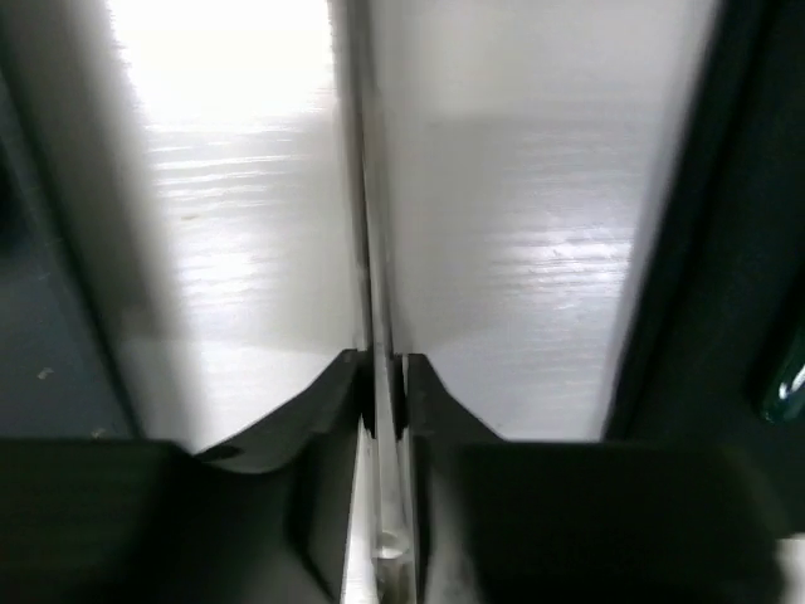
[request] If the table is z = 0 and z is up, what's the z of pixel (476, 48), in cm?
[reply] 0.0
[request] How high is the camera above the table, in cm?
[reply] 12.7
